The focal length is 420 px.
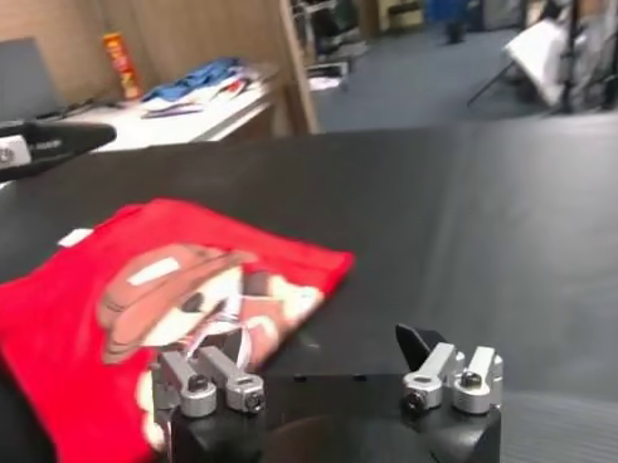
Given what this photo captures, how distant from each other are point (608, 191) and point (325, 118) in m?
3.32

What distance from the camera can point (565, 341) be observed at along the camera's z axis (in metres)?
0.23

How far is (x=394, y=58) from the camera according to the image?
197.91 inches

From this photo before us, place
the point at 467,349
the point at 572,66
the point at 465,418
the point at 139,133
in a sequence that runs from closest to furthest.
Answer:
the point at 465,418 → the point at 467,349 → the point at 139,133 → the point at 572,66

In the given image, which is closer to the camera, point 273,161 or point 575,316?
point 575,316

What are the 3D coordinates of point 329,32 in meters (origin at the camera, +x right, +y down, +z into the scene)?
(0.266, -2.666, 5.571)

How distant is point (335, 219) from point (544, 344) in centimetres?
21.8

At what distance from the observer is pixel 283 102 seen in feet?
4.08

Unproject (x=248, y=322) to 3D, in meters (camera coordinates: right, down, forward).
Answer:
(-0.038, 0.057, 0.259)

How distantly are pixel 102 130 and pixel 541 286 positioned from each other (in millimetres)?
299

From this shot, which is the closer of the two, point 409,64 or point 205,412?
point 205,412

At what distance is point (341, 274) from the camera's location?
31.8cm

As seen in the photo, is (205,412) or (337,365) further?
(337,365)

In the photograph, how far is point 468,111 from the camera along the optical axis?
2937 mm

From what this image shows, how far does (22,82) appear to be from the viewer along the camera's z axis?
4.341 feet

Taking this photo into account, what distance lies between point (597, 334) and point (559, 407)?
0.06 meters

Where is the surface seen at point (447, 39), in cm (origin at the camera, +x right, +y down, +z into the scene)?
(173.1, -240.1, 523.2)

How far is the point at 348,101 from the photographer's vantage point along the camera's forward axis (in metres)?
3.84

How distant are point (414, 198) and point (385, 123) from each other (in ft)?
9.28

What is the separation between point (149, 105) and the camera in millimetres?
1033

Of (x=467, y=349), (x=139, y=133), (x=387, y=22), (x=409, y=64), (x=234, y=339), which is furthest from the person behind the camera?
(x=387, y=22)

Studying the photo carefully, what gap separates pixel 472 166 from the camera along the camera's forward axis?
438mm

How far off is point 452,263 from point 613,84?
1.97m
